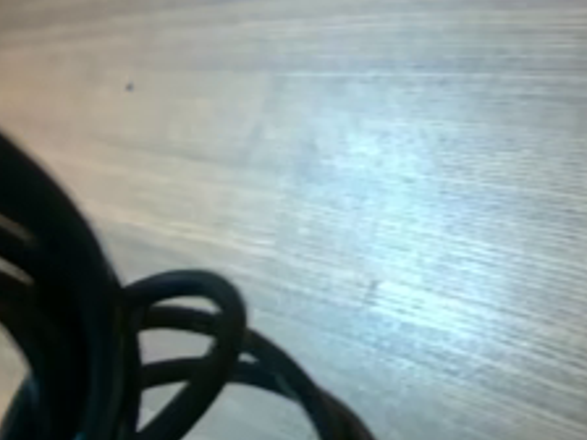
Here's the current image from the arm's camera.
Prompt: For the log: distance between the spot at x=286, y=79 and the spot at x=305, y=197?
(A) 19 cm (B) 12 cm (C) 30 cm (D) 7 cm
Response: D

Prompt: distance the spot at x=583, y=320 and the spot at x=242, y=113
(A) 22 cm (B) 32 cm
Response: A

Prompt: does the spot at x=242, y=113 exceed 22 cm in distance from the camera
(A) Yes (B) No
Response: A

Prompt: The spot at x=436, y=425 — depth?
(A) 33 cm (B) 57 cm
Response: A

